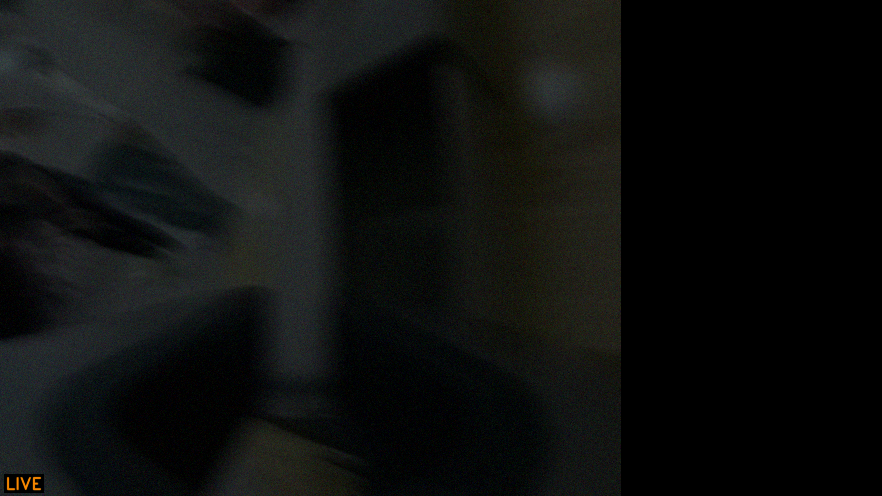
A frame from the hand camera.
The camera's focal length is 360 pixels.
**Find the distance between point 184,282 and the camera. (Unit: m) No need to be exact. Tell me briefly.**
Measured from the camera, point 184,282 is 2.4 metres away.

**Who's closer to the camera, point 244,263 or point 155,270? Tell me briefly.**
Between point 244,263 and point 155,270, the one that comes first in depth is point 244,263.

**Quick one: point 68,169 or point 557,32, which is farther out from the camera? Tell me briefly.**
Of point 557,32 and point 68,169, the camera is farther from point 68,169.

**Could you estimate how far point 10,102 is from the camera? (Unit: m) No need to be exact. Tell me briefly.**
Measured from the camera, point 10,102 is 1.4 metres away.

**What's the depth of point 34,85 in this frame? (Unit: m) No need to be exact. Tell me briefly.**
In camera coordinates, point 34,85 has a depth of 1.4 metres.

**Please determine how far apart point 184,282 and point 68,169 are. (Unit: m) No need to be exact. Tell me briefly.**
Between point 184,282 and point 68,169, the distance is 1.1 metres.

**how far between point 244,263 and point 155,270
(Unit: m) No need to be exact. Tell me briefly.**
The distance of point 244,263 from point 155,270 is about 2.9 metres.

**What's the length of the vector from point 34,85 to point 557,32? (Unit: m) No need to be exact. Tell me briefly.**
The 3D distance between point 34,85 and point 557,32 comes to 2.1 metres.

